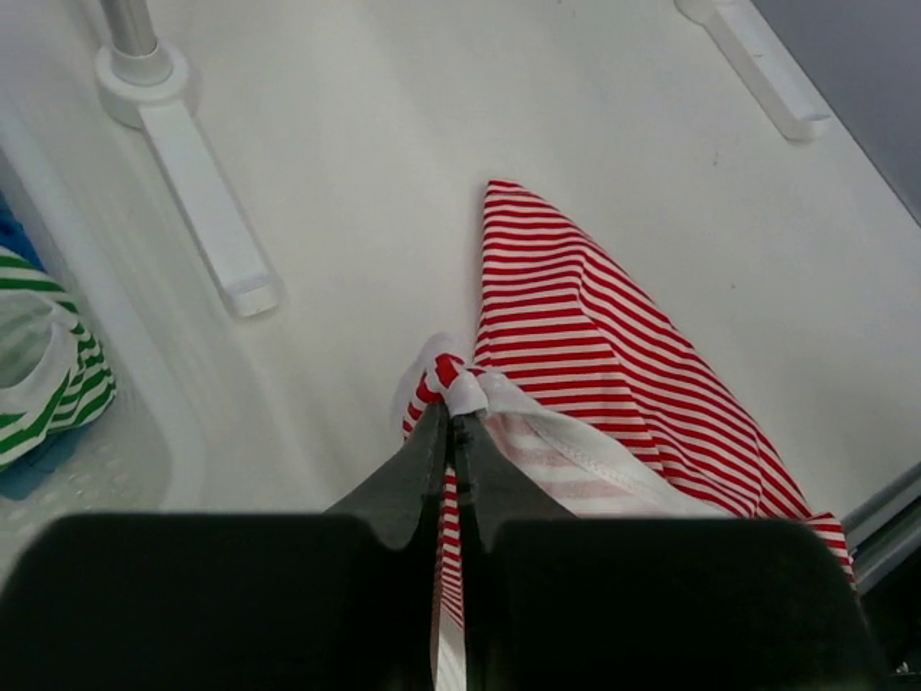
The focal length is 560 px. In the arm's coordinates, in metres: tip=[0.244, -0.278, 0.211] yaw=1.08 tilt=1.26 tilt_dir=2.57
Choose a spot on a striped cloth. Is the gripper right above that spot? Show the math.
Striped cloth: at (55, 375)
Spot straight below the gripper: (455, 423)
Offset right in the picture ~ -0.139 m
Offset up in the picture ~ 0.033 m
Picture right, in the arm's axes = (cos(yaw), sin(yaw)) = (cos(1.08), sin(1.08)) = (0.471, 0.882)
Picture up, in the arm's axes = (-sin(yaw), cos(yaw)) = (-0.882, 0.471)
Move = offset right * picture right + offset up * picture up = -0.139 * (0.471, 0.882) + 0.033 * (-0.882, 0.471) = (-0.095, -0.107) m
Goal = tip + move = (0.244, -0.278) + (-0.095, -0.107) = (0.149, -0.385) m
Length of the move = sqrt((-0.095)**2 + (-0.107)**2) = 0.143 m
Lined up (within 0.02 m)? 0.143 >= 0.02, so no
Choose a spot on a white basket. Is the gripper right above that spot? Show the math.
White basket: at (133, 468)
Spot straight below the gripper: (455, 423)
Offset right in the picture ~ -0.133 m
Offset up in the picture ~ 0.014 m, after correcting for the viewing angle (in raw pixels, the point is below the landing spot)
Picture right, in the arm's axes = (cos(yaw), sin(yaw)) = (cos(1.08), sin(1.08)) = (0.471, 0.882)
Picture up, in the arm's axes = (-sin(yaw), cos(yaw)) = (-0.882, 0.471)
Move = offset right * picture right + offset up * picture up = -0.133 * (0.471, 0.882) + 0.014 * (-0.882, 0.471) = (-0.075, -0.111) m
Goal = tip + move = (0.244, -0.278) + (-0.075, -0.111) = (0.169, -0.389) m
Length of the move = sqrt((-0.075)**2 + (-0.111)**2) = 0.134 m
Lined up (within 0.02 m)? 0.134 >= 0.02, so no
